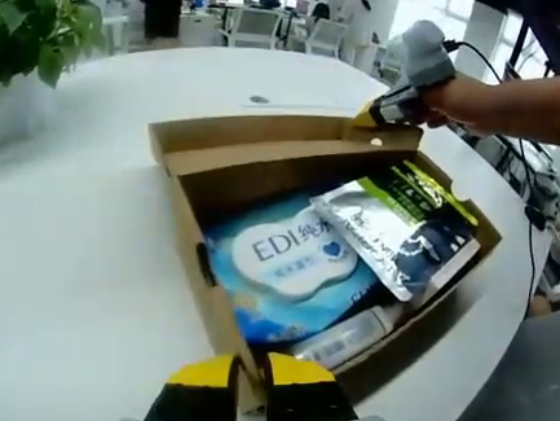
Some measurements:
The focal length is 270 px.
**the spot at pixel column 459, row 88 vs the spot at pixel column 420, row 148, which is further away
Use a full sentence.**
Of the pair the spot at pixel column 459, row 88 and the spot at pixel column 420, row 148, the one farther out is the spot at pixel column 420, row 148.

**the spot at pixel column 150, row 45 vs the spot at pixel column 435, row 147, which is further away
Use a full sentence.**
Of the pair the spot at pixel column 150, row 45 and the spot at pixel column 435, row 147, the one farther out is the spot at pixel column 150, row 45.

**the spot at pixel column 86, row 413 vs the spot at pixel column 398, row 308, which is further away
Use a full sentence.**
Of the pair the spot at pixel column 86, row 413 and the spot at pixel column 398, row 308, the one farther out is the spot at pixel column 398, row 308.

**Are the camera and the spot at pixel column 76, row 324 separated by more than 10 in?**
No.

**Distance between the spot at pixel column 150, row 45 and the spot at pixel column 398, row 308 please
Use a full sentence.**
In the real scene, the spot at pixel column 150, row 45 and the spot at pixel column 398, row 308 are separated by 115.5 in, point to point.

